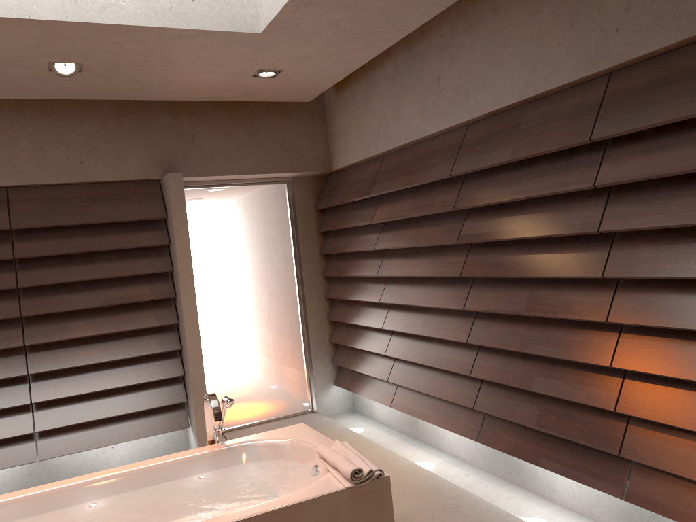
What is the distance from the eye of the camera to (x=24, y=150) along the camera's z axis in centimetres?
398

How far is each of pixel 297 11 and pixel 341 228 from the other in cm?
232

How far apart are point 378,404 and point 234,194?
80.9 inches

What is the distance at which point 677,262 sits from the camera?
2.23 m

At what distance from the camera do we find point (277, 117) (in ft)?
15.6

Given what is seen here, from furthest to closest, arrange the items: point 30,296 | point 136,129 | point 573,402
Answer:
point 136,129 → point 30,296 → point 573,402

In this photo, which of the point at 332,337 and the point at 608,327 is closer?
the point at 608,327

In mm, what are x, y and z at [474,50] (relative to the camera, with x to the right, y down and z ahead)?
(673, -1117, 3201)

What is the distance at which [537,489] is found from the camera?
327 cm

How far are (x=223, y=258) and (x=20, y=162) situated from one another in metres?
1.57

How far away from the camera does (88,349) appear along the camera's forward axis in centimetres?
410

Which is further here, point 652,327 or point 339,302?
point 339,302

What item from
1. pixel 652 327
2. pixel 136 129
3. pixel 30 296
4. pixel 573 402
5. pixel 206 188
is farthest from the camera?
pixel 206 188

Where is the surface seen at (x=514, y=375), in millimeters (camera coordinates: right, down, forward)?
(861, 591, 3108)

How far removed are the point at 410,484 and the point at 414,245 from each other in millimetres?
1412

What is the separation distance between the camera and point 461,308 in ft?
11.2

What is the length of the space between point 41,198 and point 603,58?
3.50 meters

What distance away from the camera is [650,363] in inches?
93.3

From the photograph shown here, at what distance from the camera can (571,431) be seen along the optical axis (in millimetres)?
2781

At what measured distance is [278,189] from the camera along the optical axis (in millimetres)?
5044

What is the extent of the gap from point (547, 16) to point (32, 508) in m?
3.07

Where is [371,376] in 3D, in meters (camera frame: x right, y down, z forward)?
(0.18, 0.87, 4.54)

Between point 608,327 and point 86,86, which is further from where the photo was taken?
point 86,86
